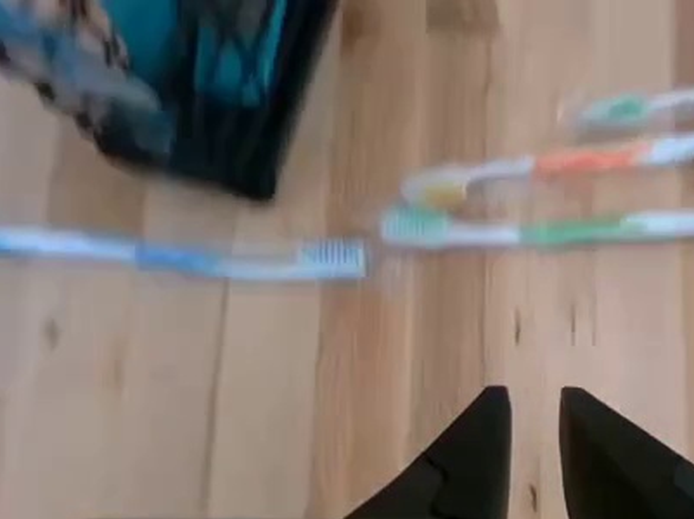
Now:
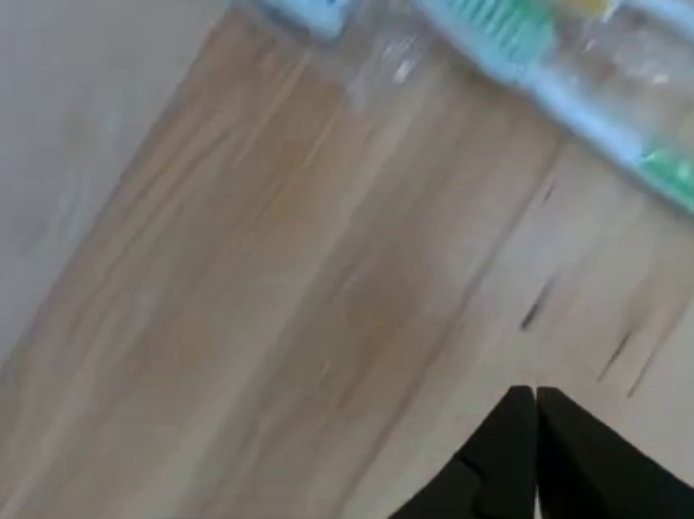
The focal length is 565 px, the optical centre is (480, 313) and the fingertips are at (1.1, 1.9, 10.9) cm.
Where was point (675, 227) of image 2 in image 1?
[565, 253]
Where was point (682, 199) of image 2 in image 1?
[548, 241]
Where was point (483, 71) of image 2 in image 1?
[429, 249]
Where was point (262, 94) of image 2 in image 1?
[350, 312]
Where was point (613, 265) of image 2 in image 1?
[542, 289]
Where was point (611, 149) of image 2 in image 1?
[505, 242]
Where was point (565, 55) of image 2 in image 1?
[459, 221]
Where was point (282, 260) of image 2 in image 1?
[394, 373]
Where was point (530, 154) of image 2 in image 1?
[472, 267]
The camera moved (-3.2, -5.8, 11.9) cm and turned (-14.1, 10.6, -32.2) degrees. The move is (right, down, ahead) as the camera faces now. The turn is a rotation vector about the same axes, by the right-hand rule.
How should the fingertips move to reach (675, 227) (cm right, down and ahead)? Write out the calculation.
Same point in image 1: (565, 253)
Lens distortion: small
Corrected for the turn = (565, 253) rotated by (14.1, -10.6, 32.2) degrees = (525, 144)
Shift in x = 525 - 675 = -150 px
Pixels from centre = 525 - 480 = 45 px
Depth = (focal length * move right - pixels from centre * move ahead) / shift = (565 * (-3.2) - 45 * 11.9) / (-150) = (-1808 - 535.5) / (-150) = -2343.5 / (-150) = 15.6 cm
Right of the camera = (x - centre x) * depth / focal length = (675 - 480) * 15.6 / 565 = 5.4 cm
Down from the camera = (y - centre y) * depth / focal length = (227 - 313) * 15.6 / 565 = -2.4 cm
Offset = (right, down, depth) - fingertips = (5.4, -2.4, 15.6) - (1.1, 1.9, 10.9) = (4.3, -4.3, 4.7) cm
Between the fingers? no
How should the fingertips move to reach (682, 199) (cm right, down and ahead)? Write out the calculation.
Same point in image 1: (548, 241)
Lens distortion: small
Corrected for the turn = (548, 241) rotated by (14.1, -10.6, 32.2) degrees = (518, 123)
Shift in x = 518 - 682 = -164 px
Pixels from centre = 518 - 480 = 38 px
Depth = (focal length * move right - pixels from centre * move ahead) / shift = (565 * (-3.2) - 38 * 11.9) / (-164) = (-1808 - 452.2) / (-164) = -2260.2 / (-164) = 13.8 cm
Right of the camera = (x - centre x) * depth / focal length = (682 - 480) * 13.8 / 565 = 4.9 cm
Down from the camera = (y - centre y) * depth / focal length = (199 - 313) * 13.8 / 565 = -2.8 cm
Offset = (right, down, depth) - fingertips = (4.9, -2.8, 13.8) - (1.1, 1.9, 10.9) = (3.8, -4.7, 2.9) cm
Between the fingers? no
